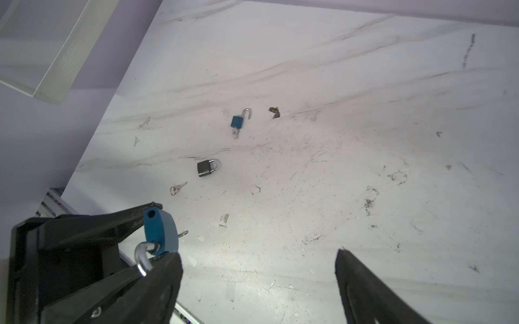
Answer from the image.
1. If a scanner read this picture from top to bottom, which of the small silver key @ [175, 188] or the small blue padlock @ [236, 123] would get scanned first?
The small blue padlock
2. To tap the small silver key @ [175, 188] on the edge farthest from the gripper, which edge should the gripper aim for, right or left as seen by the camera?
Left
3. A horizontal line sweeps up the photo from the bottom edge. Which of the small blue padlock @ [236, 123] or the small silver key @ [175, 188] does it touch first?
The small silver key
